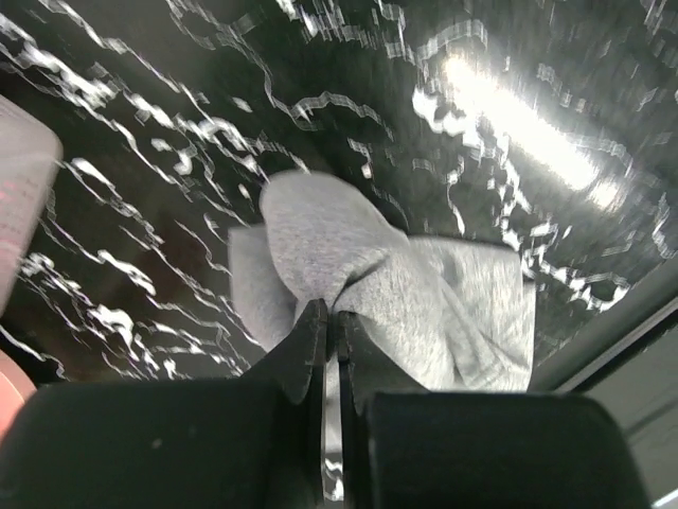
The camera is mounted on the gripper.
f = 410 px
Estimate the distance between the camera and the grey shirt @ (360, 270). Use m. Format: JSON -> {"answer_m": 0.136}
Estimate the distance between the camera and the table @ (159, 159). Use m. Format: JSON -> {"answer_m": 0.299}
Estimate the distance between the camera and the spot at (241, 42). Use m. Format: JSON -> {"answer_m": 0.263}
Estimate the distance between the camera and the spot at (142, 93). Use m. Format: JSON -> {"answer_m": 0.283}
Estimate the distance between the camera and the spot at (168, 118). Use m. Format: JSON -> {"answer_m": 0.287}
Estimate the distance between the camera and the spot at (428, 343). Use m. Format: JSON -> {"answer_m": 0.148}
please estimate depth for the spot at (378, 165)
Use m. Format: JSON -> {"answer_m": 0.280}
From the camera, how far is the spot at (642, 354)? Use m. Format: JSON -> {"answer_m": 0.302}
